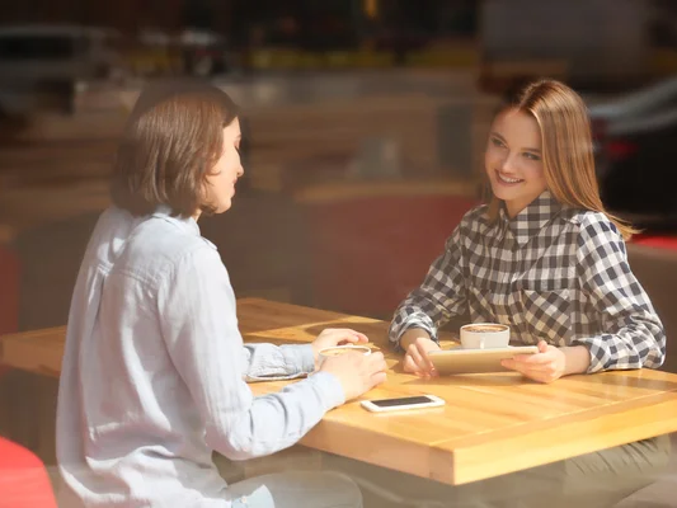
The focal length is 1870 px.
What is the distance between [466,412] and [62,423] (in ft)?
2.50

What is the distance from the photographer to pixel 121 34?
3912 millimetres

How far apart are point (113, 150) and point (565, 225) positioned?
1.18 m

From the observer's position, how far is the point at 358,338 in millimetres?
4277

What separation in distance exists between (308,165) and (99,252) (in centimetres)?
132

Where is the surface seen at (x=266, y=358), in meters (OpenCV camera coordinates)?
(-0.15, 0.22, 3.92)

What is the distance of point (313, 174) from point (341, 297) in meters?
0.42

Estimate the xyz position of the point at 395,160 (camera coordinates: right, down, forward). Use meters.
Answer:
(0.15, -0.25, 5.04)

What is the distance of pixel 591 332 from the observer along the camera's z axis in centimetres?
428

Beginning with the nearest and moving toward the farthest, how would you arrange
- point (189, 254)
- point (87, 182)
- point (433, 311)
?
1. point (189, 254)
2. point (87, 182)
3. point (433, 311)

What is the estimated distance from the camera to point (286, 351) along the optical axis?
3944mm

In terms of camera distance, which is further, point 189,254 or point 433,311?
point 433,311

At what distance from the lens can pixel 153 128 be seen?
3.49 m

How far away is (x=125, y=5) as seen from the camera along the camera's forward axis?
12.8 feet

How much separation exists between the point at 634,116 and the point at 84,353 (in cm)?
212

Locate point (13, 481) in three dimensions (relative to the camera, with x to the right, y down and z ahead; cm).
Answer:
(-62, 44, 359)

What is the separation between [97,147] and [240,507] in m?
0.85

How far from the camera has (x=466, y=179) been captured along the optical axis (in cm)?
514

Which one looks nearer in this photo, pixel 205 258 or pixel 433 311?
pixel 205 258

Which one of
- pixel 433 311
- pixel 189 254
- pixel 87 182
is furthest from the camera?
pixel 433 311

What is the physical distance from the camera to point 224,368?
324 centimetres

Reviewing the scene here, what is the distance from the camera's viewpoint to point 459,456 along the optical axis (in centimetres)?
311

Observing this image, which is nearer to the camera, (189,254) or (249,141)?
(189,254)
